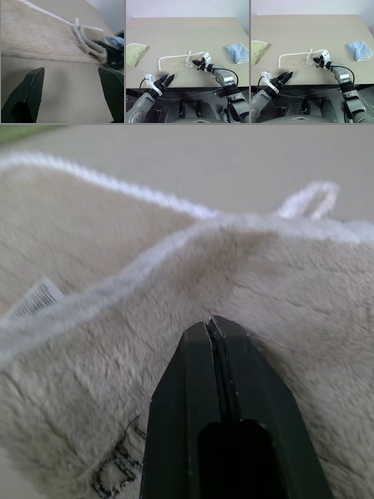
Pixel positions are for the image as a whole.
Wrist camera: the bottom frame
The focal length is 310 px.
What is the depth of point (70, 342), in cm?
9.4
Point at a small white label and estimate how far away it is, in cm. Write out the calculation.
Pixel: (31, 299)
Edge pixels: (2, 326), (55, 285)
Size in the image = √((55 - 2)² + (326 - 285)²) = 67 px
True size ≈ 2.4 cm
Depth = focal length × true size / size in the image = 310 × 2.4 / 67 = 11.1 cm
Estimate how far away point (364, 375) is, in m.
0.078
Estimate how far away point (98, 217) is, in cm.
15.0
